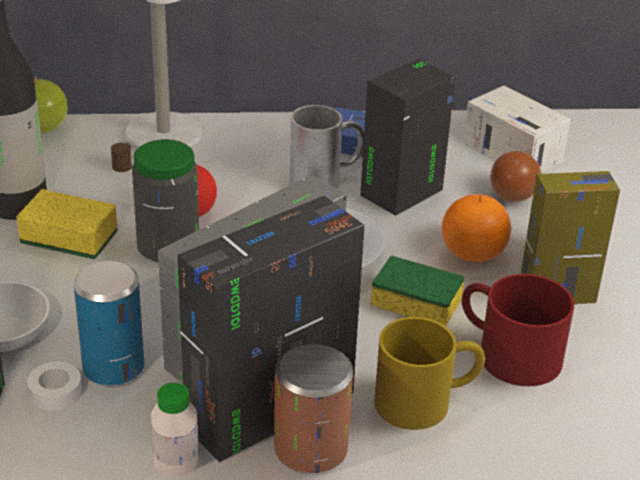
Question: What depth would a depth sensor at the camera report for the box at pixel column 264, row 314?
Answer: About 1.13 m.

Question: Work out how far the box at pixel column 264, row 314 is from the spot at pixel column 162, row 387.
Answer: 0.12 m

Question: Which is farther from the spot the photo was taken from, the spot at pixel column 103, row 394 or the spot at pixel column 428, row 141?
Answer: The spot at pixel column 428, row 141, it's more distant.

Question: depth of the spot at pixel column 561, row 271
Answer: Looks like 1.39 m.

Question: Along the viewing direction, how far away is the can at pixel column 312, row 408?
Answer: Approximately 1.14 m.

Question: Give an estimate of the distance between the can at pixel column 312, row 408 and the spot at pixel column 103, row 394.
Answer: ~0.26 m

